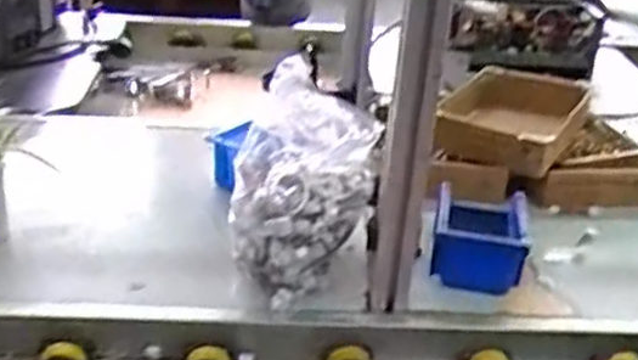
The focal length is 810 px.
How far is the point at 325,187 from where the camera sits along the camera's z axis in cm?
86.8

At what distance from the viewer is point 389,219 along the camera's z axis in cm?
83.9

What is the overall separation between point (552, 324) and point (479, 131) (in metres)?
0.339

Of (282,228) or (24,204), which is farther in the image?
(24,204)

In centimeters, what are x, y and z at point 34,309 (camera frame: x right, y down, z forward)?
(-30.3, 13.8, 85.2)

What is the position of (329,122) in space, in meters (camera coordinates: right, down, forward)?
(0.012, -0.065, 0.904)

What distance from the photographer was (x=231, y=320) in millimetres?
860

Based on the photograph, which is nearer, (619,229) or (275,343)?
(275,343)

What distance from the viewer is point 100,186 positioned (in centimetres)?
146.6

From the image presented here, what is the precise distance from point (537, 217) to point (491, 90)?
0.790ft

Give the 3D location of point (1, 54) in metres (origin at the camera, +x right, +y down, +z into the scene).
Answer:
(-0.689, -0.273, 1.742)

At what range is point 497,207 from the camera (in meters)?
1.025

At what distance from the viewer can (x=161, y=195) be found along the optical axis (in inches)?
59.73

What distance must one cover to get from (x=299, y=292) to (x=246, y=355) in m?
0.088

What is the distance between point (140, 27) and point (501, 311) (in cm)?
127.2

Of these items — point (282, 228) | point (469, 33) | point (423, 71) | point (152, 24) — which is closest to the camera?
point (423, 71)

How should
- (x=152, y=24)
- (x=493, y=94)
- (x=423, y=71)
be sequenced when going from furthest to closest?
(x=152, y=24)
(x=493, y=94)
(x=423, y=71)

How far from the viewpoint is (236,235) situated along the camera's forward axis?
86.6cm

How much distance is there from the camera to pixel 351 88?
1.259m

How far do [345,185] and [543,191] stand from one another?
1.136 ft

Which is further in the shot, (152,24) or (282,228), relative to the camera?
(152,24)

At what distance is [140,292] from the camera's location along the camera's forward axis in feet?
2.938

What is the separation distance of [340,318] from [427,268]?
0.399 ft
